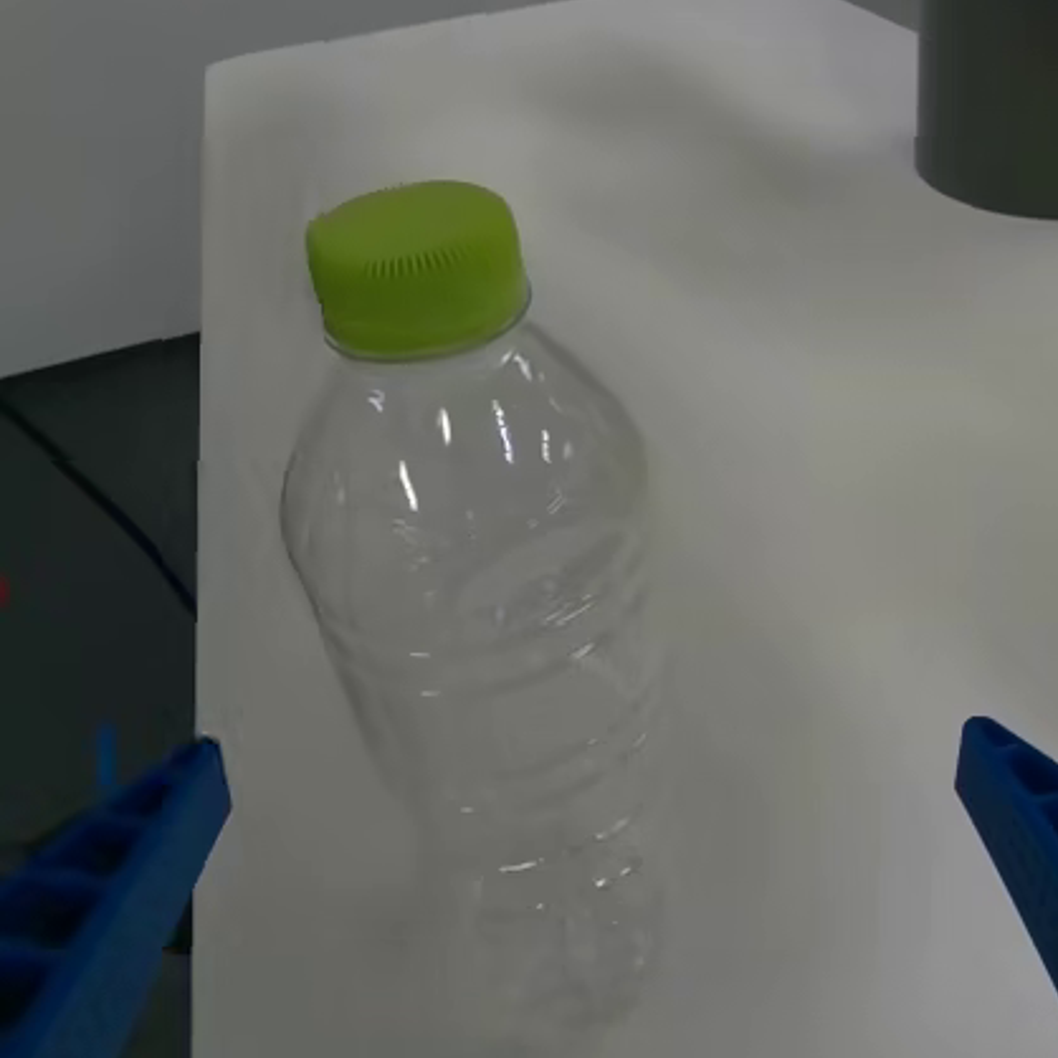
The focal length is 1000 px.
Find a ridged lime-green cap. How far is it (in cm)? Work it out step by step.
Location: (436, 267)
Opposite edges: (313, 290), (520, 250)
Size in the image = √((520 − 313)² + (290 − 250)²) = 211 px
True size ≈ 3.0 cm
Distance from the camera = focal length × true size ÷ size in the image = 1000 × 3.0 ÷ 211 = 14.2 cm
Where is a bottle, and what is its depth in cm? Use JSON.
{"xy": [469, 537], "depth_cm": 14.9}
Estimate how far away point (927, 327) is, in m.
0.49
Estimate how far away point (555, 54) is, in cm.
89.0
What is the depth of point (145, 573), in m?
1.48
